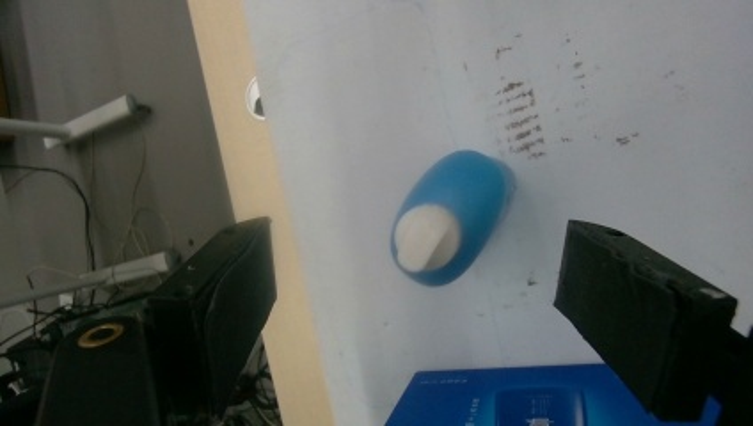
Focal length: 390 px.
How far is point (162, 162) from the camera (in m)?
1.396
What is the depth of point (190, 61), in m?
1.308
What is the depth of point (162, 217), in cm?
141.9
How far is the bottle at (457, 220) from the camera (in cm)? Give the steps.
True span ≈ 5.0 cm
Opposite edges: (412, 191), (487, 239)
Span in pixels = √((487 − 412)² + (239 − 191)²) = 89 px
Distance from the camera = focal length × true span / span in pixels = 390 × 5.0 / 89 = 21.9 cm
